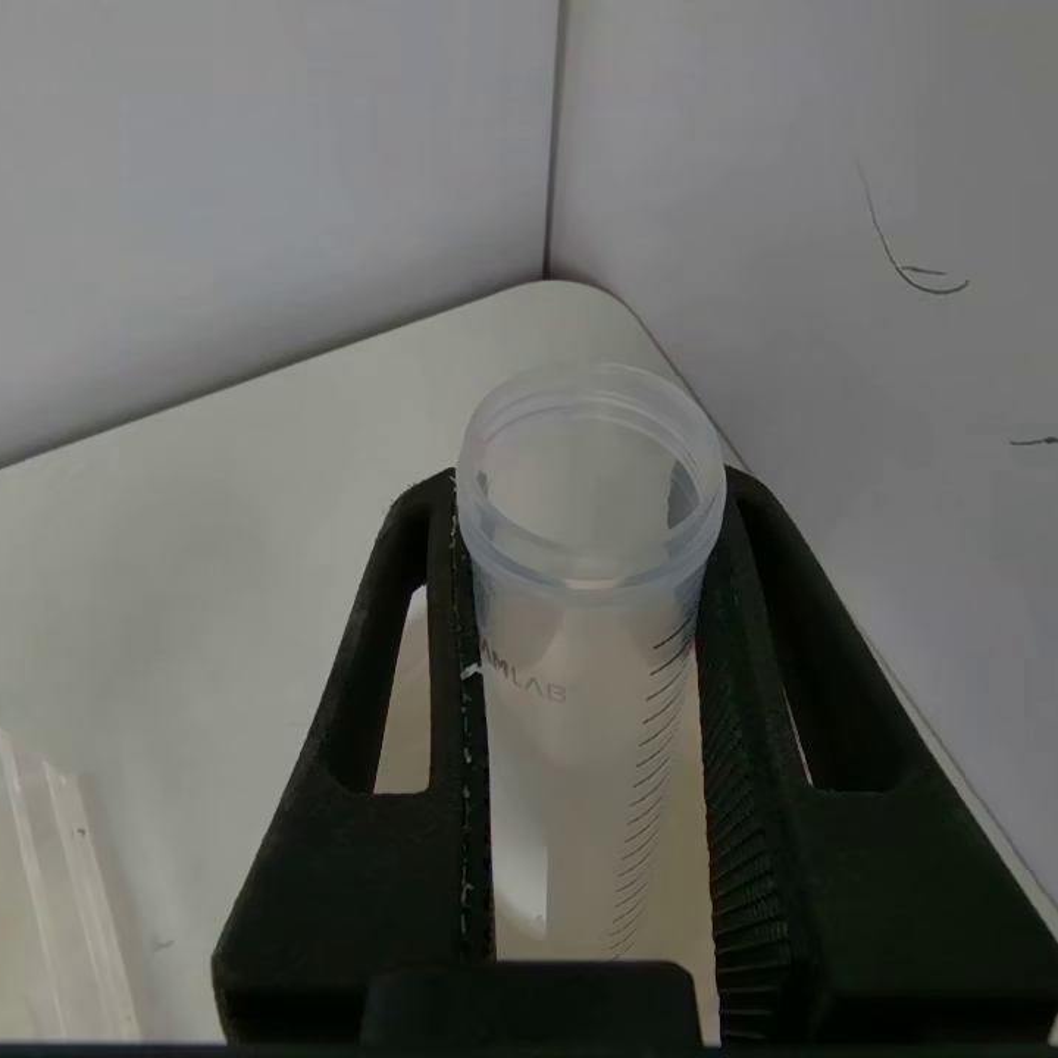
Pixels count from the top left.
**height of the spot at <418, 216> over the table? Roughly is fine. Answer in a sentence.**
It's 3 cm up.

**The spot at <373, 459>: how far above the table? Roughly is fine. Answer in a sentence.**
Its height is 0 cm.

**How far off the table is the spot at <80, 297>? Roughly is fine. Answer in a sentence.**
Its height is 4 cm.

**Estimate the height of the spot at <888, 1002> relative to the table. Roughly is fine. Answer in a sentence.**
It's 16 cm up.

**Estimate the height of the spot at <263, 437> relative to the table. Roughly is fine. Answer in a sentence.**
It's 0 cm up.

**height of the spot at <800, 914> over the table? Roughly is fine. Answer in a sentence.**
It's 16 cm up.

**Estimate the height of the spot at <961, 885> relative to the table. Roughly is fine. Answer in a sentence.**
It's 16 cm up.

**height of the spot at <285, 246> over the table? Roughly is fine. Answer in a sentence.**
Its height is 3 cm.

